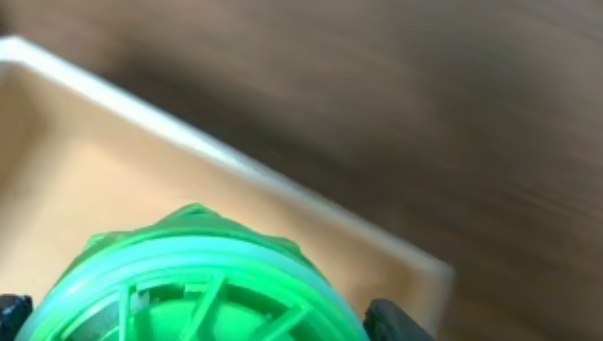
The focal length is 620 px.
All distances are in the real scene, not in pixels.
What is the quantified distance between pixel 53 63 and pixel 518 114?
0.868 ft

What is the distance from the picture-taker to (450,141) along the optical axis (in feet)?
1.183

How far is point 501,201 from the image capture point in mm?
358

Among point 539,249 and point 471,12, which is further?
point 471,12

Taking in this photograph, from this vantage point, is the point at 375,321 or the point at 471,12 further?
the point at 471,12

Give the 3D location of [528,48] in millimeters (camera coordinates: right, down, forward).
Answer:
(132, -73, 387)

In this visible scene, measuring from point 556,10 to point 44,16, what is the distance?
1.008ft

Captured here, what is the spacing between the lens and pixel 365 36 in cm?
36.6

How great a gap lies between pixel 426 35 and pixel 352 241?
18.0 centimetres

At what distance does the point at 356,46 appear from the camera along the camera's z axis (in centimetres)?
36.3

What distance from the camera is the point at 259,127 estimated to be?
0.338 meters

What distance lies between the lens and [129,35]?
0.334 metres

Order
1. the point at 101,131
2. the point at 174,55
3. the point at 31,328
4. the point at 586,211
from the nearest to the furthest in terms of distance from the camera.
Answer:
1. the point at 31,328
2. the point at 101,131
3. the point at 174,55
4. the point at 586,211

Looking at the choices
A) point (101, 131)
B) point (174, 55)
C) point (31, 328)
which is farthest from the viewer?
point (174, 55)

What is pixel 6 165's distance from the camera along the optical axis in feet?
0.921

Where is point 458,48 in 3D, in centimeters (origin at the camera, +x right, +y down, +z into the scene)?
(9.0, -7.2, 37.7)

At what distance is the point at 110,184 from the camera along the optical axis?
12.17 inches

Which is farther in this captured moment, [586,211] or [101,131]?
[586,211]

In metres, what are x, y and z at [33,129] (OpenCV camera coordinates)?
(-0.135, -0.020, 0.291)

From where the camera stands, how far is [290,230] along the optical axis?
0.873 feet

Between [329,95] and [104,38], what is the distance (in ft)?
0.430

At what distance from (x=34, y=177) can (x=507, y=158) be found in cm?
25.8
